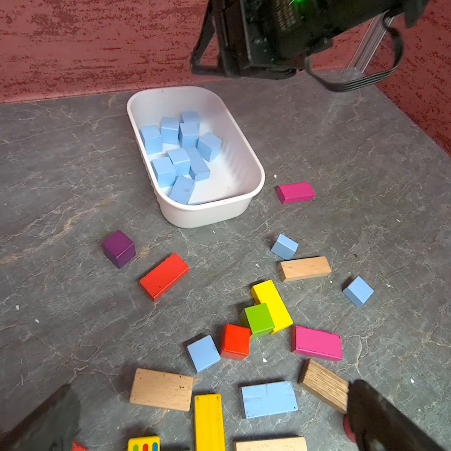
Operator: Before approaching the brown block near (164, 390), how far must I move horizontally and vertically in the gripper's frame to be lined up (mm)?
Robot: left by 49 / down by 161
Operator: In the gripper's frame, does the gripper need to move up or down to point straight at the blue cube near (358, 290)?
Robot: down
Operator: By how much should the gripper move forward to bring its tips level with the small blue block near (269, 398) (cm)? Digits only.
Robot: 13.1
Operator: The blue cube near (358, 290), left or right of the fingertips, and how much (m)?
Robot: right by 0.206
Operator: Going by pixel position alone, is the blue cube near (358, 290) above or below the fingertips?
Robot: above
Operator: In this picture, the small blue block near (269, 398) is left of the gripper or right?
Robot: right
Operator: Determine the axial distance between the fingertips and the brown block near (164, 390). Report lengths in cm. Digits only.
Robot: 11.9
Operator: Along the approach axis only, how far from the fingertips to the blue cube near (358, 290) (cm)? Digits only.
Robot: 25.3
